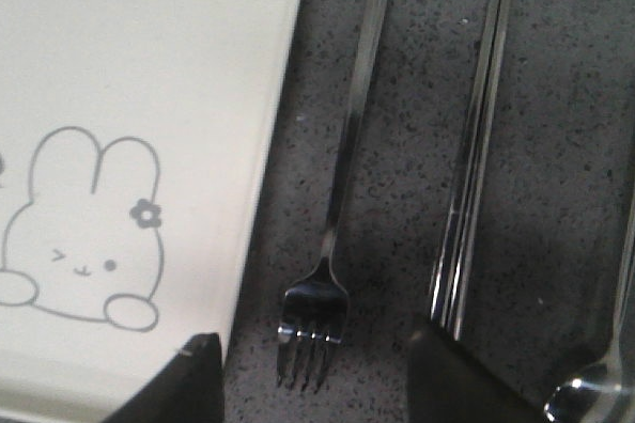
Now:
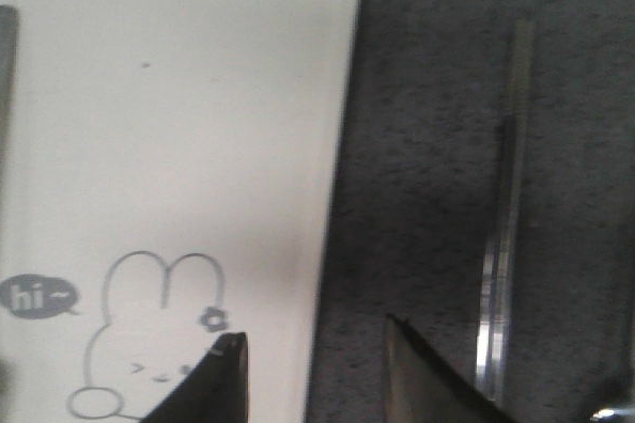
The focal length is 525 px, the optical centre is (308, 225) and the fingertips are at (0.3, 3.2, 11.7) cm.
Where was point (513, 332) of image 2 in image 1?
[476, 274]
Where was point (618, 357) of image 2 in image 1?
[595, 322]
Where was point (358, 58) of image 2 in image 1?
out of view
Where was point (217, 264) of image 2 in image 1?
[154, 152]
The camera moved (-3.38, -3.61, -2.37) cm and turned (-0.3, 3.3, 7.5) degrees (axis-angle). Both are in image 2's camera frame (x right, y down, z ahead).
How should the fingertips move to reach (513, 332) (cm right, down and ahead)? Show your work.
Match in image 1: (476, 274)
Lens distortion: small
Corrected for the turn = (476, 274) rotated by (0.3, -3.3, -7.5) degrees = (448, 250)
Shift in y = 250 - 332 = -82 px
Pixels from centre = 250 - 225 = 25 px
Depth = (focal length · move down - pixels from centre · move ahead) / shift = (525 · (-3.61) - 25 · (-2.37)) / (-82) = (-1895.25 - (-59.25)) / (-82) = -1836 / (-82) = 22.4 cm
Right of the camera = (x - centre x) · depth / focal length = (513 - 308) · 22.4 / 525 = 8.7 cm
Down from the camera = (y - centre y) · depth / focal length = (332 - 225) · 22.4 / 525 = 4.6 cm
Offset = (right, down, depth) - fingertips = (8.7, 4.6, 22.4) - (0.3, 3.2, 11.7) = (8.4, 1.4, 10.7) cm
If I closed now, would that point be between the fingertips? no
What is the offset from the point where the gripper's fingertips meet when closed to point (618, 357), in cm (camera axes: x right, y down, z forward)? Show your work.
Match in image 1: (595, 322)
Lens distortion: small
Corrected for the turn = (595, 322) rotated by (0.3, -3.3, -7.5) degrees = (566, 281)
Shift in y = 281 - 357 = -76 px
Pixels from centre = 281 - 225 = 56 px
Depth = (focal length · move down - pixels from centre · move ahead) / shift = (525 · (-3.61) - 56 · (-2.37)) / (-76) = (-1895.25 - (-132.72)) / (-76) = -1762.53 / (-76) = 23.2 cm
Right of the camera ≈ 13.5 cm
Down from the camera ≈ 5.8 cm
Offset = (right, down, depth) - fingertips = (13.5, 5.8, 23.2) - (0.3, 3.2, 11.7) = (13.2, 2.6, 11.5) cm
If I closed now, would that point be between the fingertips? no
